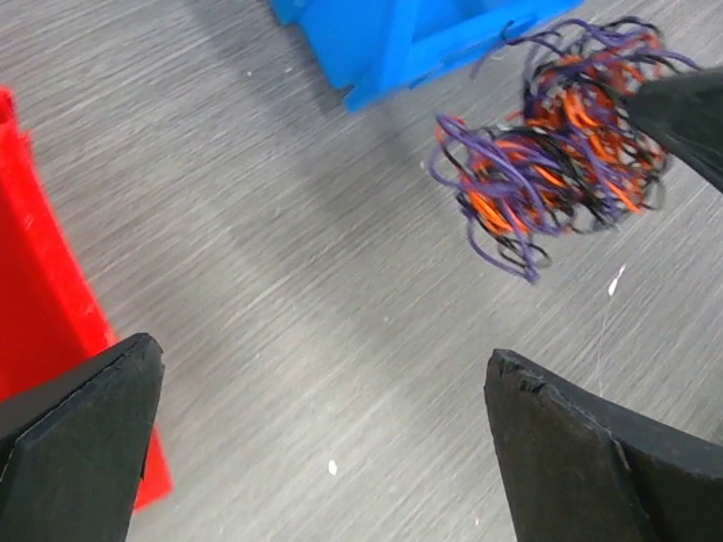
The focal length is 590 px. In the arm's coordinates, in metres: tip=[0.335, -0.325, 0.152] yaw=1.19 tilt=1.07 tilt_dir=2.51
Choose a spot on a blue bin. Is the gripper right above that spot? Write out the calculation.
Blue bin: at (402, 16)
Where the gripper would land: (203, 361)
Offset right in the picture ≈ 0.056 m
Offset up in the picture ≈ 0.137 m
Picture right, in the arm's axes = (cos(yaw), sin(yaw)) = (cos(1.19), sin(1.19)) = (0.372, 0.928)
Picture up, in the arm's axes = (-sin(yaw), cos(yaw)) = (-0.928, 0.372)
Move = offset right × picture right + offset up × picture up = 0.056 × (0.372, 0.928) + 0.137 × (-0.928, 0.372) = (-0.106, 0.103) m
Target = tip + move = (0.335, -0.325) + (-0.106, 0.103) = (0.229, -0.222) m
Distance to move = √((-0.106)² + 0.103²) = 0.148 m
Lined up (within 0.02 m)? 0.148 ≥ 0.02, so no
